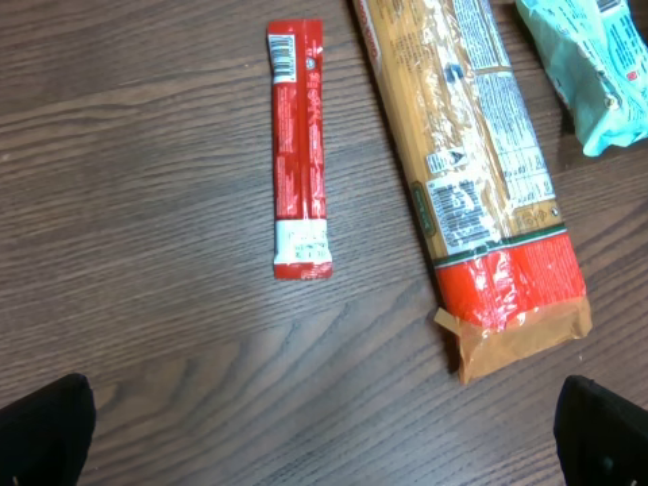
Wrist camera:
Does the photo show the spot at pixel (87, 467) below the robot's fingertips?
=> yes
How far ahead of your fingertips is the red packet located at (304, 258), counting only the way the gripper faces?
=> roughly 15.1 cm
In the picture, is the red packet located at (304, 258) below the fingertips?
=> no
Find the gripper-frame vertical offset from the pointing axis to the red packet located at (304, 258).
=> 4.5 cm down
